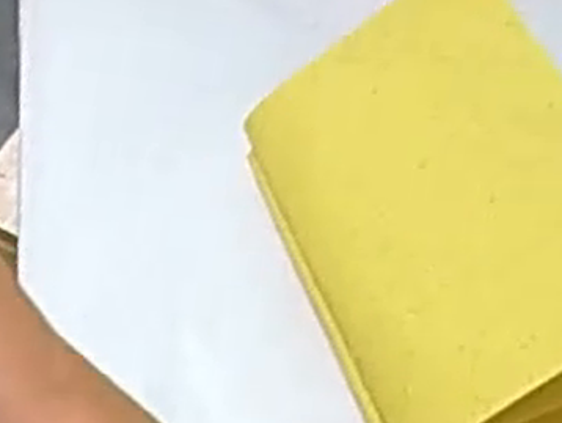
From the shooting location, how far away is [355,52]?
47.9 cm

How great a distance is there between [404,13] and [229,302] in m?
0.192

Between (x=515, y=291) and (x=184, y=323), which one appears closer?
(x=515, y=291)

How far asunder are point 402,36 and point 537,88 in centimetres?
6.1

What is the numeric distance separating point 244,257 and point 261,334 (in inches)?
1.52

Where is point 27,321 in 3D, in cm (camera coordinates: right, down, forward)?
(-6.6, 2.9, 32.9)

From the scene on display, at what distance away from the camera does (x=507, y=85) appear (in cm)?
44.2

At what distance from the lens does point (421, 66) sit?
18.29 inches

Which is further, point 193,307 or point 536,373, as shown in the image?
point 193,307

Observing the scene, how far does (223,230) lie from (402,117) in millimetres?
174

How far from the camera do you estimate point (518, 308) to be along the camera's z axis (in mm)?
406

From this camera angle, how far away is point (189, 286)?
0.619 meters

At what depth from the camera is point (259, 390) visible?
0.593 meters

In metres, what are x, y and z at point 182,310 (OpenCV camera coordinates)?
(-0.048, 0.048, 0.617)

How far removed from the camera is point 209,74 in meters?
0.607

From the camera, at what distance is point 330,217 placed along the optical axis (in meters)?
0.470

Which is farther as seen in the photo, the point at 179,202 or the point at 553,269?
the point at 179,202

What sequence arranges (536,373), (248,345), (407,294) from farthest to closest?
(248,345) → (407,294) → (536,373)

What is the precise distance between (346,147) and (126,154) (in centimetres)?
18.3

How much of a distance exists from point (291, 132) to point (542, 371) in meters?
0.149

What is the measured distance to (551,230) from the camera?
41.3cm

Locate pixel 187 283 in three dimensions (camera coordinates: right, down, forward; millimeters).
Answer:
(-46, 36, 620)

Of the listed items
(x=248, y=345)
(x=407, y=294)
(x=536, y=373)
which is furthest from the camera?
(x=248, y=345)
